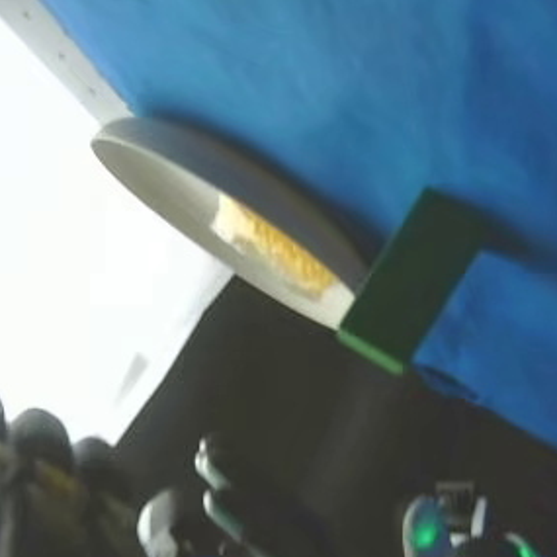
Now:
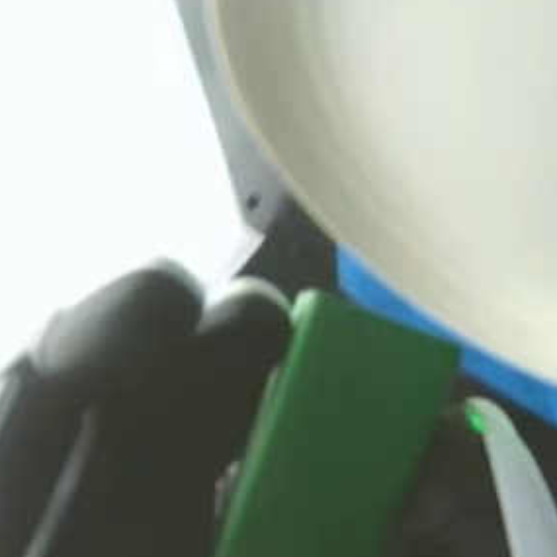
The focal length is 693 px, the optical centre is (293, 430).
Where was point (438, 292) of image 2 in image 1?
[223, 250]
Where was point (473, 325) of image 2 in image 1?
[241, 267]
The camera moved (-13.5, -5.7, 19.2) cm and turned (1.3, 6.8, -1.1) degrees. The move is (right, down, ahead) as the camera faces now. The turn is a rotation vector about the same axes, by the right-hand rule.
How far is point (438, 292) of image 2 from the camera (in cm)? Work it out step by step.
Match in image 1: (223, 250)
Lens distortion: small
Without the rotation = (223, 250) rotated by (-1.3, -6.8, 1.1) degrees = (143, 261)
Shift in x = 143 − 438 = -295 px
Pixels from centre = 143 − 293 = -150 px
Depth = (focal length × move right − pixels from centre × move ahead) ÷ shift = (693 × (-13.5) − (-150) × 19.2) ÷ (-295) = (-9355.5 − (-2880)) ÷ (-295) = -6475.5 ÷ (-295) = 22.0 cm
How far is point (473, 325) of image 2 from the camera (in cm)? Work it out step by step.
Match in image 1: (241, 267)
Lens distortion: small
Without the rotation = (241, 267) rotated by (-1.3, -6.8, 1.1) degrees = (161, 279)
Shift in x = 161 − 473 = -312 px
Pixels from centre = 161 − 293 = -132 px
Depth = (focal length × move right − pixels from centre × move ahead) ÷ shift = (693 × (-13.5) − (-132) × 19.2) ÷ (-312) = (-9355.5 − (-2534.4)) ÷ (-312) = -6821.1 ÷ (-312) = 21.9 cm
